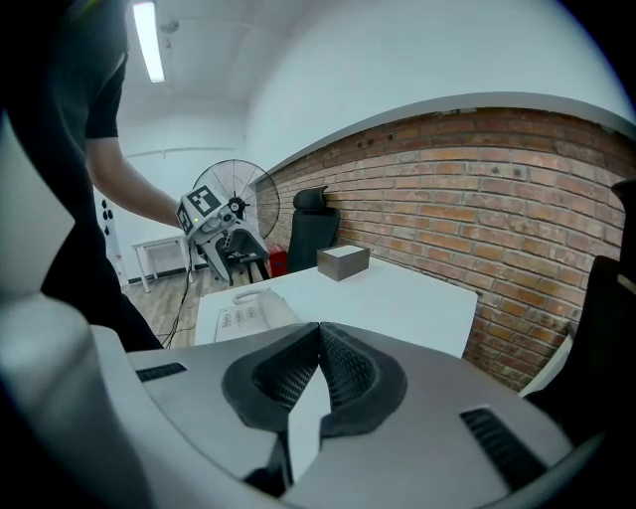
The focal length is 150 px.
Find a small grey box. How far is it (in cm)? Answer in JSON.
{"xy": [343, 263], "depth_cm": 56.9}
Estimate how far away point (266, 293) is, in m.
0.365
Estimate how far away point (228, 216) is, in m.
0.276
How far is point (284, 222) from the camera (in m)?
1.753
